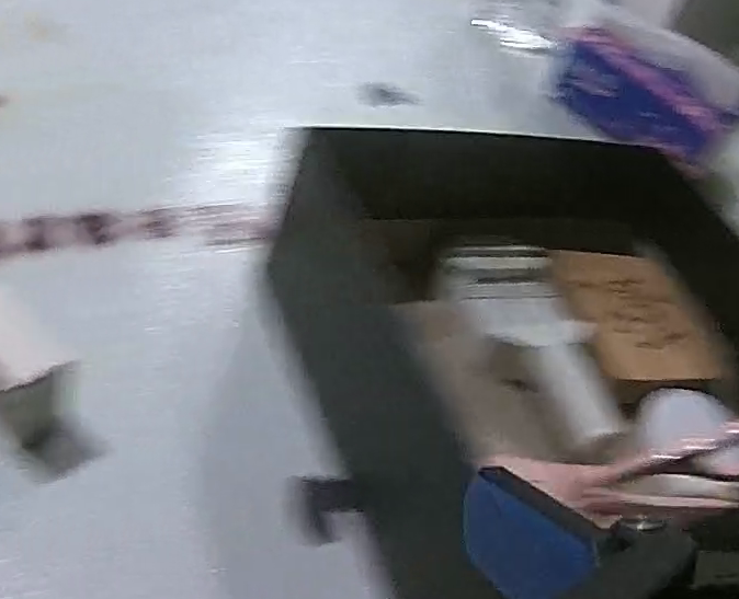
Q: Checking: how far is the pink eyelash curler at x=670, y=465 from my camera right now?
A: 25.6 cm
Q: Say the depth of the small white box at x=1, y=329.
A: 22.2 cm
Q: Which lies at a shorter distance from the camera: the spot at pixel x=598, y=148 or the spot at pixel x=250, y=407?
A: the spot at pixel x=250, y=407
Q: Estimate, in the real 3D scene, the distance from the small white box at x=1, y=329 to the pink eyelash curler at x=670, y=465.
A: 21.5 cm
